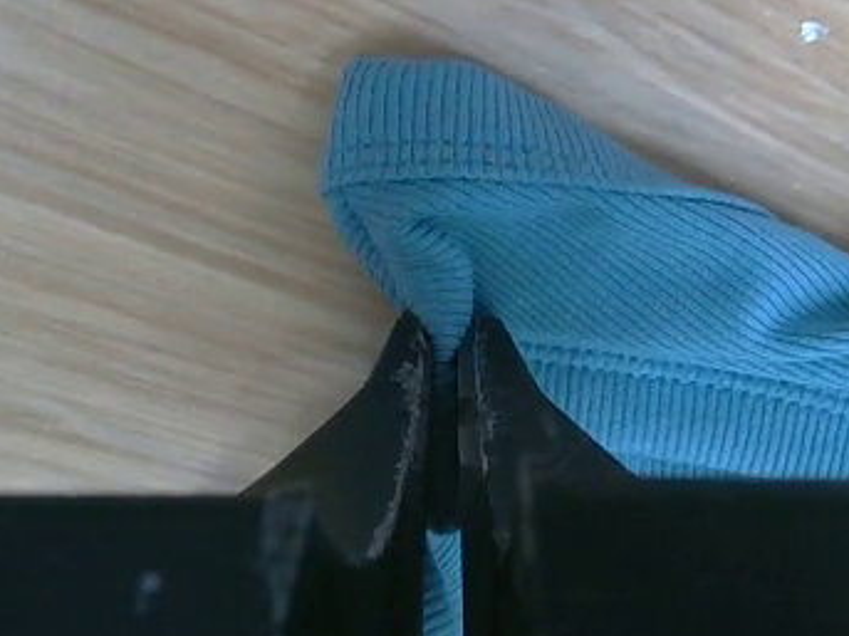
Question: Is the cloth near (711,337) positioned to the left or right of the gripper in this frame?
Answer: Right

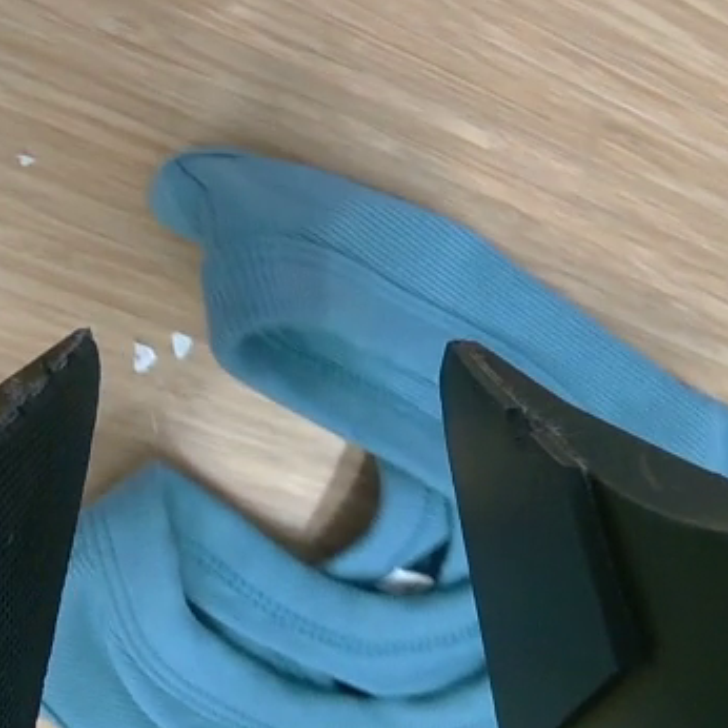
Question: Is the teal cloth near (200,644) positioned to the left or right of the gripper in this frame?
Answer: Left

